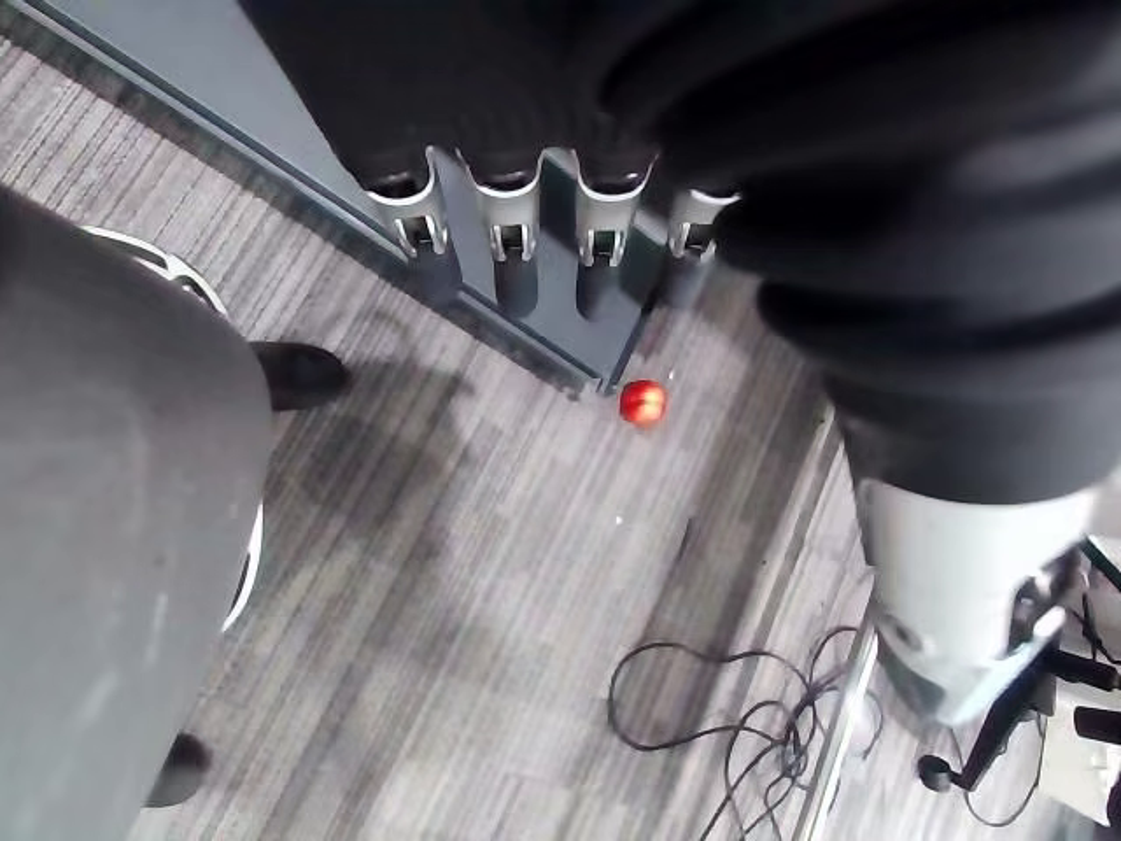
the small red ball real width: 6.0 centimeters
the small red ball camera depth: 67.7 centimeters
